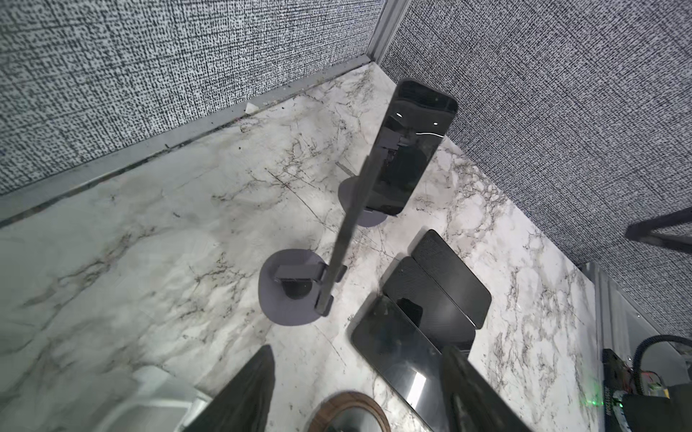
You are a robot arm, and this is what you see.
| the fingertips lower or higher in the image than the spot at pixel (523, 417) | higher |
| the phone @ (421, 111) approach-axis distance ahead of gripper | 0.204 m |
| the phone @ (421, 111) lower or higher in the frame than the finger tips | higher |
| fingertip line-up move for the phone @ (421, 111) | 0.070 m to the right, 0.071 m up |
